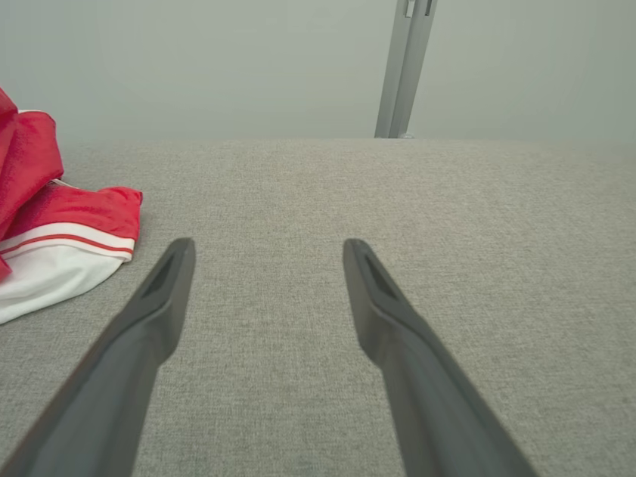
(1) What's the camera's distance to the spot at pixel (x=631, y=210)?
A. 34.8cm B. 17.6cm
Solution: A. 34.8cm
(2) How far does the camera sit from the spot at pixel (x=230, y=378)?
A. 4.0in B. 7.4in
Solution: B. 7.4in
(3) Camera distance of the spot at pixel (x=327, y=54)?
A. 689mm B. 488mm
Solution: A. 689mm
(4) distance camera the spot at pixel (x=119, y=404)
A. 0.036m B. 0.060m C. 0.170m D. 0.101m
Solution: B. 0.060m
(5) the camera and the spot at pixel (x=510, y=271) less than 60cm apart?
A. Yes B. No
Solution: A. Yes
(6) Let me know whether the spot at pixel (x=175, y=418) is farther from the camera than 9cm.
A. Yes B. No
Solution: A. Yes
